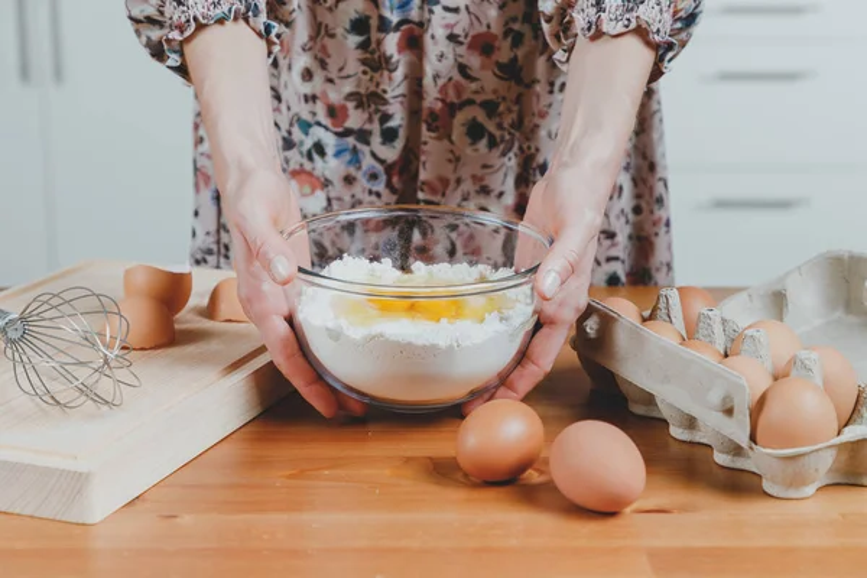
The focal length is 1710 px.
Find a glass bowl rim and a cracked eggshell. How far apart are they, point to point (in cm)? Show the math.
Glass bowl rim: at (428, 288), depth ≈ 104.9 cm
Cracked eggshell: at (159, 285), depth ≈ 129.2 cm
Offset across the image ≈ 20.4 cm
Depth offset = 129.2 - 104.9 = 24.3 cm
Distance = √(offset across the image² + depth offset²) = √(20.4² + 24.3²) = 31.7 cm
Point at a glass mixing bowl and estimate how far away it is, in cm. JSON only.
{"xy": [413, 304], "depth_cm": 106.5}
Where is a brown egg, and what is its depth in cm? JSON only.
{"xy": [597, 467], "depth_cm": 98.2}
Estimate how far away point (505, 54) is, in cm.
141.9
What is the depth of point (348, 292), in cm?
105.7
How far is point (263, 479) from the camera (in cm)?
104.2
